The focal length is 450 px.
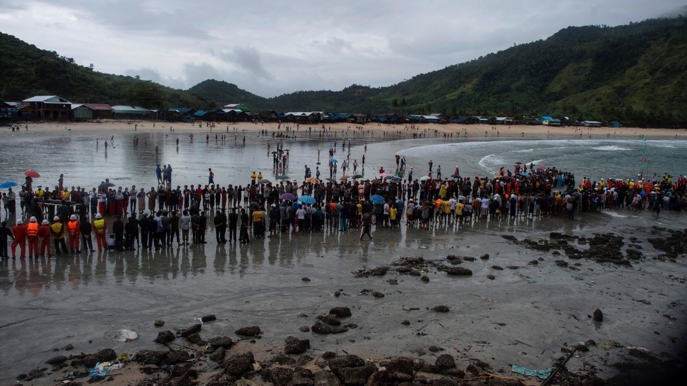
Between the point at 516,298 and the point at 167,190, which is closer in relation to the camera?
the point at 516,298

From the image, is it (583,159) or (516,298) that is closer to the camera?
(516,298)

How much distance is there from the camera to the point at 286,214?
1678 cm

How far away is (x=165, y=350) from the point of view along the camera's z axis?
8.13m

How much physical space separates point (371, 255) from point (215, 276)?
4.99 metres

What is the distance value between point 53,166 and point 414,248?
25967mm

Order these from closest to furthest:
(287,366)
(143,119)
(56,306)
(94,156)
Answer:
1. (287,366)
2. (56,306)
3. (94,156)
4. (143,119)

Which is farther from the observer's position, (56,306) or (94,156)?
(94,156)

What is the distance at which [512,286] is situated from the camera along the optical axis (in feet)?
40.3

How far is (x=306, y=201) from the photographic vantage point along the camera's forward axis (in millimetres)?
17031

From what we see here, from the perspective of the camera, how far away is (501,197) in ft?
73.6

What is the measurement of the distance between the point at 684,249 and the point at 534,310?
34.4 ft

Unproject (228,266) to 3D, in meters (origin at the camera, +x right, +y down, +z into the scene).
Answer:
(-3.31, 2.10, 13.02)

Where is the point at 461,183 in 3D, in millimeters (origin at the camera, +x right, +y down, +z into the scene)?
(6662, -516, 25625)

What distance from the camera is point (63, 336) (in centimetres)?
865

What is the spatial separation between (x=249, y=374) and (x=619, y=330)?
26.3 feet

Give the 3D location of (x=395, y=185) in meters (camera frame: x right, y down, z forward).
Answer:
(2.74, -0.39, 23.70)

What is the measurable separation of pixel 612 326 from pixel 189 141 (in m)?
51.2

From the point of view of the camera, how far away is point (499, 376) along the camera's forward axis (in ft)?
25.5

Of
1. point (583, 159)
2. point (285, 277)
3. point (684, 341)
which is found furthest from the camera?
point (583, 159)

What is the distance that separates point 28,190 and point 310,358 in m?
16.1

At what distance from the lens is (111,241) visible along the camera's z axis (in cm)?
1388

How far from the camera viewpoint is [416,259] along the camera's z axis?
14055mm
